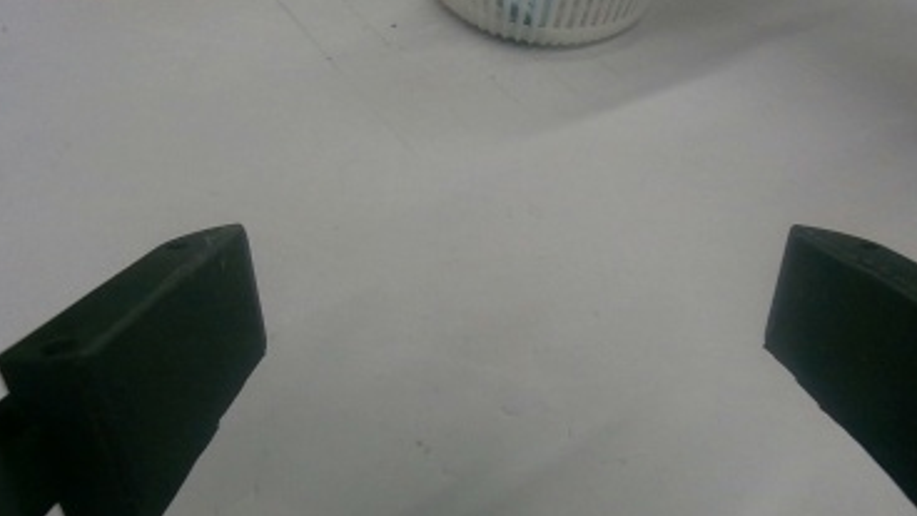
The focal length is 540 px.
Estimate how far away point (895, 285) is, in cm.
7.0
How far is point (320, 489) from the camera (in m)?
0.136
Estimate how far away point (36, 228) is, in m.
0.168
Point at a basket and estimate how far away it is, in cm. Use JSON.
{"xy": [529, 13], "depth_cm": 25.3}
